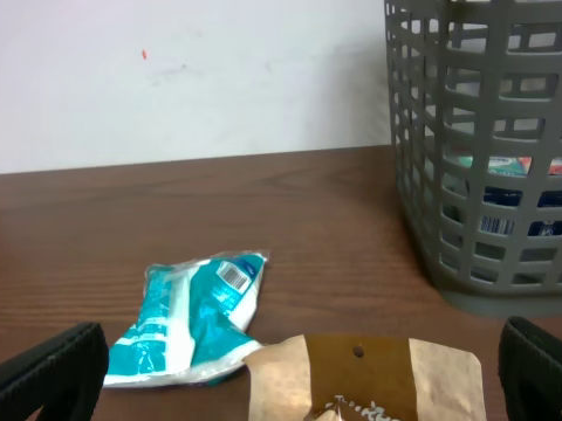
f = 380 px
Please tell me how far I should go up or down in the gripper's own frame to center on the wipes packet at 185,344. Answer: Down by 124 mm.
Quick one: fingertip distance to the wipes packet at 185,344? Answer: About 187 mm.
